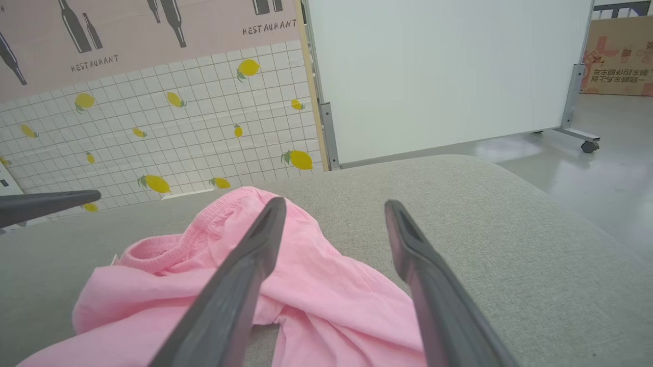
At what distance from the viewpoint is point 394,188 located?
39.3cm

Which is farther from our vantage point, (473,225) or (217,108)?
(217,108)

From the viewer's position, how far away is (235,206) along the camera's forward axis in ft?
0.970

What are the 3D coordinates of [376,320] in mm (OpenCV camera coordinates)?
(38, 106, 192)

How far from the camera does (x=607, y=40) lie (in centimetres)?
147.6

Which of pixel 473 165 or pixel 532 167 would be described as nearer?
pixel 473 165

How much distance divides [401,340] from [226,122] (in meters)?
0.897

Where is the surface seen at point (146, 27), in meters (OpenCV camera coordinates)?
(-0.560, -0.479, 0.759)

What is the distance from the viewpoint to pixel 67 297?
27.9 cm

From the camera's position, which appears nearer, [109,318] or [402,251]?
[402,251]

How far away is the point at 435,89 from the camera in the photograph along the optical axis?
1.018 meters

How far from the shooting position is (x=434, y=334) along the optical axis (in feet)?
0.202

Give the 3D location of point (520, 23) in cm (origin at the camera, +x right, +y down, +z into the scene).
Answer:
(72.9, -59.7, 92.4)

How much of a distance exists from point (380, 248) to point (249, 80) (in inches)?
30.44

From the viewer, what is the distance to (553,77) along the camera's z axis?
3.355 ft

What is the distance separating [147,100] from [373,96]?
0.826 m

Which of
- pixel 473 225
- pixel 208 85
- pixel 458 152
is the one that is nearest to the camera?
pixel 473 225

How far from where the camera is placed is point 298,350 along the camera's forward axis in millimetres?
196

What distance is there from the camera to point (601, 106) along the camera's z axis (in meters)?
1.413

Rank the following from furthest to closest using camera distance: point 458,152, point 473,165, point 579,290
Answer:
point 458,152, point 473,165, point 579,290

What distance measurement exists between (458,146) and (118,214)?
1.259m

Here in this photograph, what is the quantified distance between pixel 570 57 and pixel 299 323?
1.423m

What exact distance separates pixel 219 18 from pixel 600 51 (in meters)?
2.242
